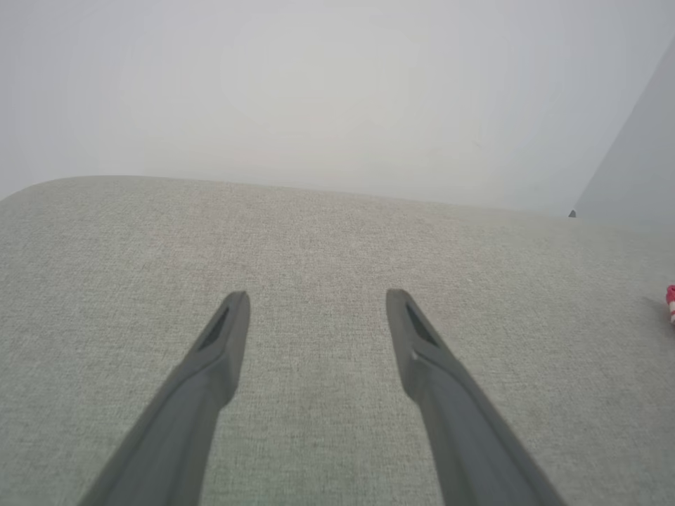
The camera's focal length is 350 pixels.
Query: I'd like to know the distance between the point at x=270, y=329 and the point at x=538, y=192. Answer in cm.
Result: 67.5 centimeters
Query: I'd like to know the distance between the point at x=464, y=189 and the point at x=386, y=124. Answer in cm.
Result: 20.9 centimeters
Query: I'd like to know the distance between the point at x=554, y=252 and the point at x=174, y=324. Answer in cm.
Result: 34.5 centimeters
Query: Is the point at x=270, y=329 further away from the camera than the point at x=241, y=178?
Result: No
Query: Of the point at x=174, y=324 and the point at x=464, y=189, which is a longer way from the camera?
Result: The point at x=464, y=189
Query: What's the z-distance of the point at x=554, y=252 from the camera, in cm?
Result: 34.6 centimeters
